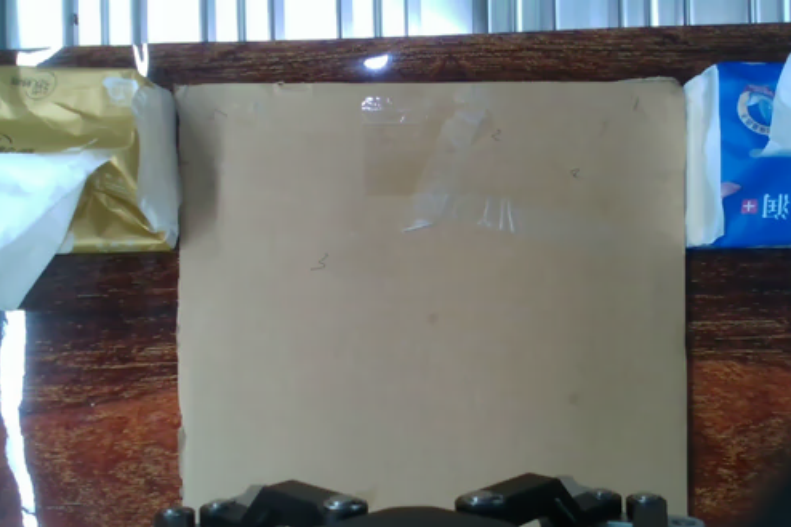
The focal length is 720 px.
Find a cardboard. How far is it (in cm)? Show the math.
Location: (436, 359)
Opposite edges: (180, 296), (682, 296)
Size in pixels = 682 − 180 = 502 px
Actual size ≈ 28.7 cm
Depth = focal length × actual size / size in pixels = 720 × 28.7 / 502 = 41.2 cm
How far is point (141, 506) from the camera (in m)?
0.413
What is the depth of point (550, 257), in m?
0.411
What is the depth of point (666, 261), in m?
0.414
